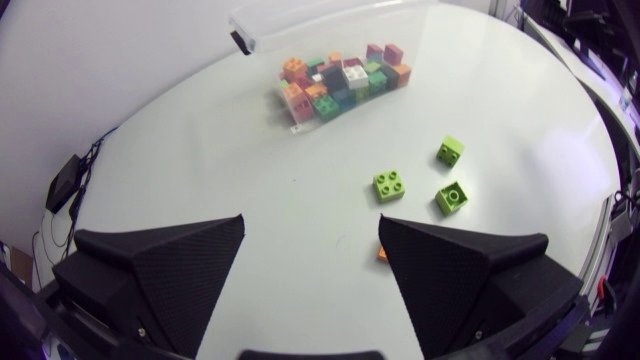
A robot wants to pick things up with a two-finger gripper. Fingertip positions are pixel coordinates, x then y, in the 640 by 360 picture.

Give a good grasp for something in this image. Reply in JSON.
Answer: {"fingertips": [[431, 140], [468, 163]]}

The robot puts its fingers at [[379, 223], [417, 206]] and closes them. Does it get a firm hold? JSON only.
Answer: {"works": false, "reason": "misses"}

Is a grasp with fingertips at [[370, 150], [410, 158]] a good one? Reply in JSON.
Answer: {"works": false, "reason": "misses"}

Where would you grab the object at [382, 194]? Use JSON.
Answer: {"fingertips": [[367, 194], [406, 182]]}

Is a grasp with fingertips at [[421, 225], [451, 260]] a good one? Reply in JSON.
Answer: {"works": false, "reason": "misses"}

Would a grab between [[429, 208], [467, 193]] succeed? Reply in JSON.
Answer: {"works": true}

